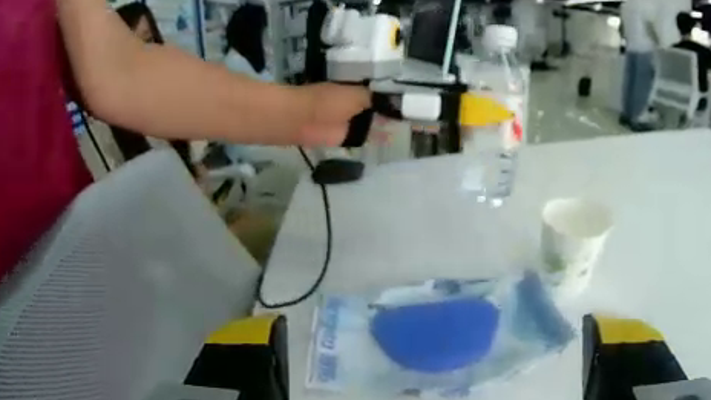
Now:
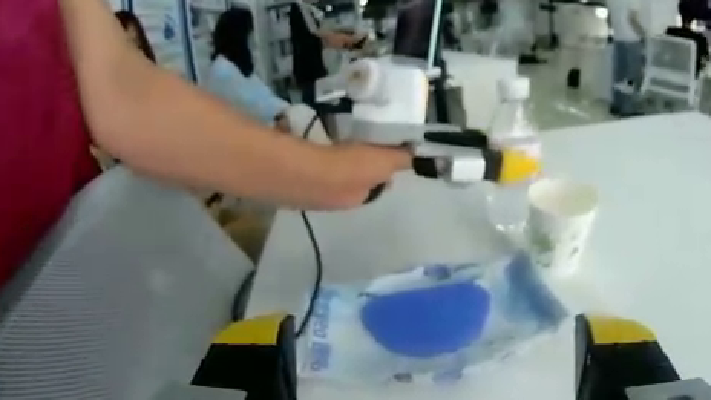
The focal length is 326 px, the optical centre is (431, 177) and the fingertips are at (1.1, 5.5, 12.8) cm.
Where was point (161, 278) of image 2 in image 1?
[164, 278]
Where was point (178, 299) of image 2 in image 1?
[182, 302]
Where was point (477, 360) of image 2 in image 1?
[485, 378]
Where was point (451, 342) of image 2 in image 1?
[459, 358]
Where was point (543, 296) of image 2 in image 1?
[552, 316]
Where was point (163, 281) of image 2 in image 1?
[166, 281]
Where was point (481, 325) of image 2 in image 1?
[490, 342]
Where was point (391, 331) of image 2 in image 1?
[400, 345]
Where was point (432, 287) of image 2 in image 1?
[442, 301]
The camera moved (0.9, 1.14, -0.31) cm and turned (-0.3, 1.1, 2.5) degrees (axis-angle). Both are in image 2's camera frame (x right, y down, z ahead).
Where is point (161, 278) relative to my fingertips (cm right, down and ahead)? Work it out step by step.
Match in image 1: (164, 278)
Lens distortion: too large to triangulate
Depth ≈ 19.6 cm
Right of the camera ≈ -23.0 cm
Down from the camera ≈ 8.6 cm
Offset = (right, down, depth) − fingertips = (-23.0, 8.6, 19.6) − (1.1, 5.5, 12.8) = (-24.1, 3.1, 6.8) cm
Between the fingers? no
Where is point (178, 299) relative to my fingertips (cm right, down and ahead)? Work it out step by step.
Match in image 1: (182, 302)
Lens distortion: too large to triangulate
Depth ≈ 20.5 cm
Right of the camera ≈ -22.1 cm
Down from the camera ≈ 10.7 cm
Offset = (right, down, depth) − fingertips = (-22.1, 10.7, 20.5) − (1.1, 5.5, 12.8) = (-23.2, 5.2, 7.7) cm
Between the fingers? no
